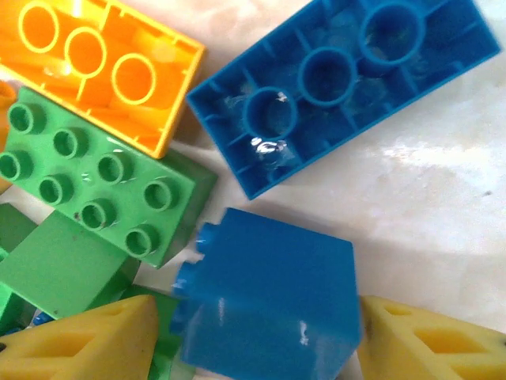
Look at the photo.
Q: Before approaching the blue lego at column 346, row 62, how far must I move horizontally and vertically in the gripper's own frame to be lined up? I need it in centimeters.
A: In the gripper's own frame, pointing the fingers straight at the blue lego at column 346, row 62 calls for a shift of 2 centimeters to the right and 7 centimeters up.
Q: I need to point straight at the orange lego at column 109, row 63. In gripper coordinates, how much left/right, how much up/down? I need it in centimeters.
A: It's 4 centimeters to the left and 7 centimeters up.
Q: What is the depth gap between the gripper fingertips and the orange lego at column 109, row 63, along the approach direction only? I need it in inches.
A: Approximately 1 inch.
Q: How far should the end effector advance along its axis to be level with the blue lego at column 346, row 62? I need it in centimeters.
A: Looks like 1 centimeter.
